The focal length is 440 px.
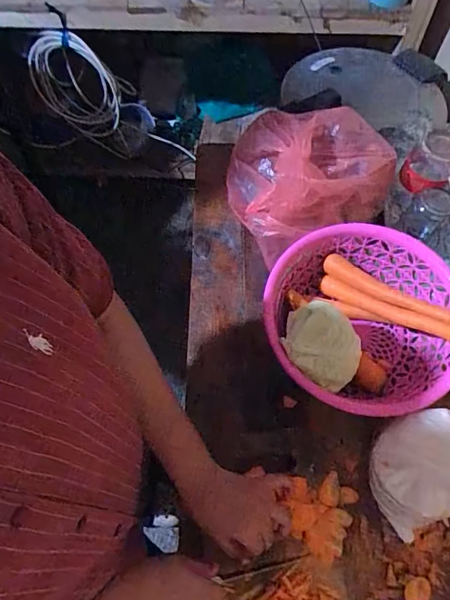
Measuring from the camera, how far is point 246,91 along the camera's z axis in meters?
1.624

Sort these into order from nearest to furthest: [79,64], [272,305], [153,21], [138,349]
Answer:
[138,349] < [272,305] < [153,21] < [79,64]

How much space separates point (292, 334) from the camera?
55.2cm

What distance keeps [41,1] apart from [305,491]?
1.358 meters

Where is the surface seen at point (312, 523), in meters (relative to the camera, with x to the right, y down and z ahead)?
(0.107, 0.274, 0.539)

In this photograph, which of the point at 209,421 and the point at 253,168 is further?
the point at 253,168

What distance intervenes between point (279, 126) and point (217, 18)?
65.3 cm

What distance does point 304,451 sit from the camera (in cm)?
57.8

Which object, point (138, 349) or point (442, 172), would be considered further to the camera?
point (442, 172)

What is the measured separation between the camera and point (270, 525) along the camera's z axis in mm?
491

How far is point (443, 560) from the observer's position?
545 mm

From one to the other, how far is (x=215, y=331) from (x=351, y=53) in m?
0.845

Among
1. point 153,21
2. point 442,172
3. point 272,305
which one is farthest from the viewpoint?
point 153,21

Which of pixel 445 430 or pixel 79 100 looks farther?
pixel 79 100

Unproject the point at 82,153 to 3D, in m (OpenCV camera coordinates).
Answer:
(-0.550, -0.564, 1.698)

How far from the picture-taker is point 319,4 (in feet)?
4.186

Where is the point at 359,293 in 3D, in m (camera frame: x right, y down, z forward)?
(0.193, -0.009, 0.631)

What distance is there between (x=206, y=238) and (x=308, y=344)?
30.1 centimetres

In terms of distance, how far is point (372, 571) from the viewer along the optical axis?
53.9 centimetres

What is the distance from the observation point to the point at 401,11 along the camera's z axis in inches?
45.83

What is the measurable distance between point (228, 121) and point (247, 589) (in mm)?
1485

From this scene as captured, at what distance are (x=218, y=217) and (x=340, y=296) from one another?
255 millimetres

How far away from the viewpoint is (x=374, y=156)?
715mm
